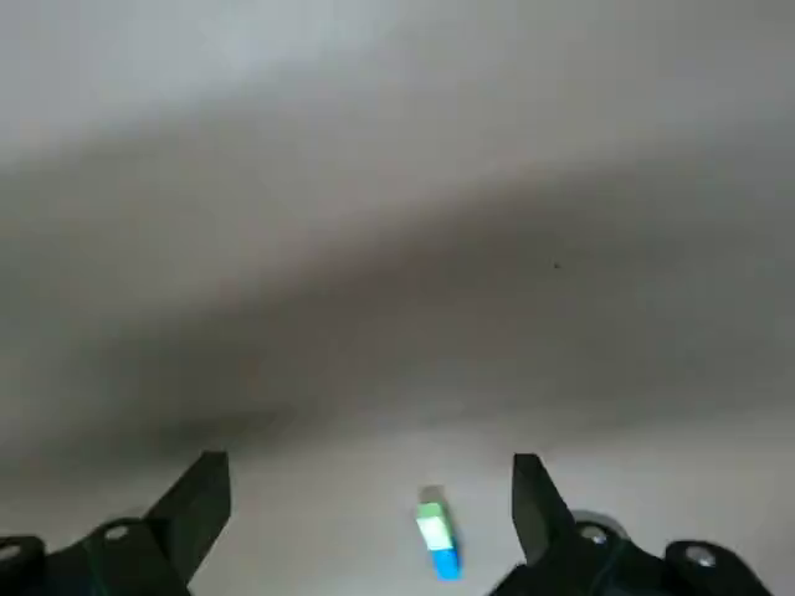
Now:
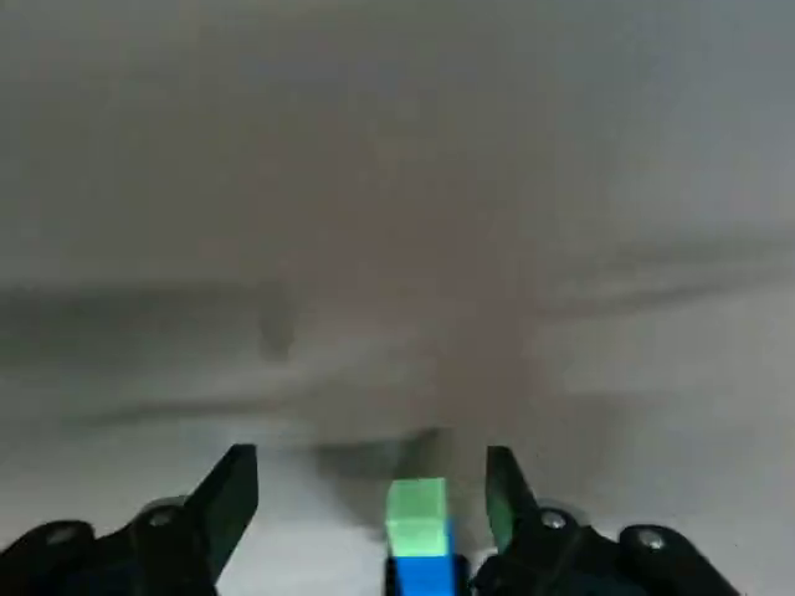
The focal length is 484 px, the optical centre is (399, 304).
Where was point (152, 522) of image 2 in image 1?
on the gripper
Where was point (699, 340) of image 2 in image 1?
[504, 451]
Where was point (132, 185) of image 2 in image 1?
[300, 409]
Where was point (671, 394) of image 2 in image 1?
[500, 470]
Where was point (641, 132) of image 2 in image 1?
[464, 390]
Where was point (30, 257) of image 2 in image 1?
[263, 432]
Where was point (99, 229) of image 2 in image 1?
[288, 422]
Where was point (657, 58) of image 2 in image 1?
[463, 373]
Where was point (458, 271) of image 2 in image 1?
[413, 431]
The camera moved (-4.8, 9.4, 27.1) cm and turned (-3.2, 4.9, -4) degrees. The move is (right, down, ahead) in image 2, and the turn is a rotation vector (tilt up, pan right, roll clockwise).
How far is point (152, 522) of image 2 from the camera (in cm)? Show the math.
Same point in image 1: it moves with the camera, so can't triangulate
Depth ~ 9.9 cm
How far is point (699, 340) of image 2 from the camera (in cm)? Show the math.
Same point in image 1: (504, 451)
Lens distortion: small
Without the rotation = (504, 451) rotated by (3.2, -4.9, 4) degrees = (451, 425)
Parallax in x = 451 - 699 = -248 px
Pixels from centre = 451 - 399 = 52 px
Depth = (focal length * move right - pixels from centre * move ahead) / parallax = (484 * (-4.8) - 52 * 27.1) / (-248) = (-2323.2 - 1409.2) / (-248) = -3732.4 / (-248) = 15.1 cm
